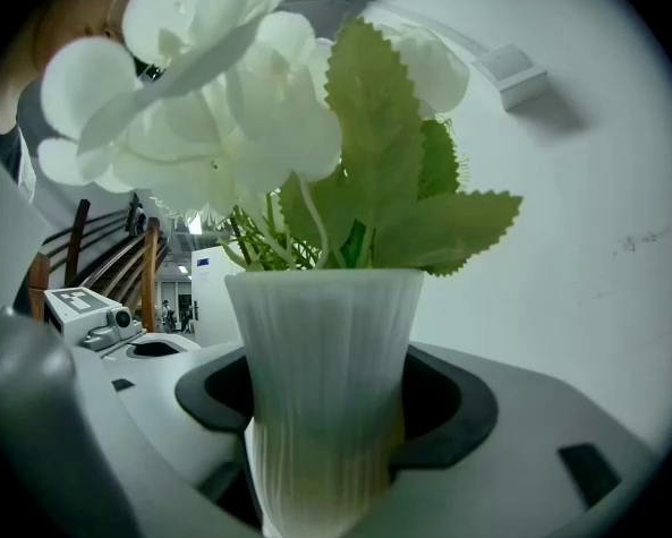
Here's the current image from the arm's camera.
The vector from the white ribbed vase near (320, 393) to the surface at (366, 378) has a length of 0.7 inches.
The estimated depth of the surface at (314, 242) from the camera is 2.7 inches.
The white ribbed vase near (320, 393) lies at roughly 2.2 inches from the camera.
